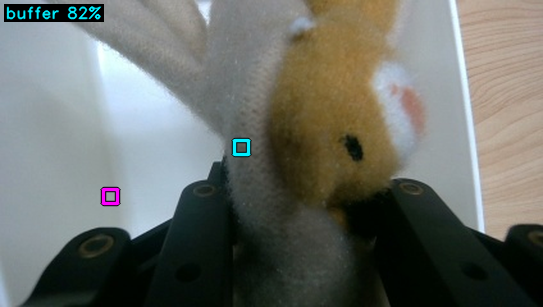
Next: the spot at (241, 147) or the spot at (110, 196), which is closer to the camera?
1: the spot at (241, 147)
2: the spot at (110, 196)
1
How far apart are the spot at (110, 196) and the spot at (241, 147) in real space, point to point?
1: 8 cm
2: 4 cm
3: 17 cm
3
